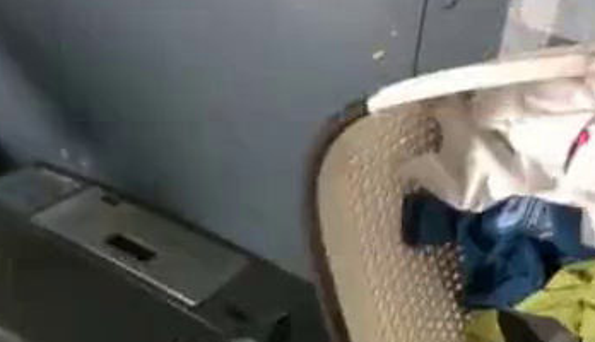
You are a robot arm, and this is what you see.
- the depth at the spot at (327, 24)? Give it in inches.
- 22.2 in
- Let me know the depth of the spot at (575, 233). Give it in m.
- 0.436 m
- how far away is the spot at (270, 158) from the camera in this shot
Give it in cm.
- 66.4 cm
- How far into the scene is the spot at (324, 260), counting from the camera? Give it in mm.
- 409 mm
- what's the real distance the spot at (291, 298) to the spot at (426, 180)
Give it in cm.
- 26.6 cm
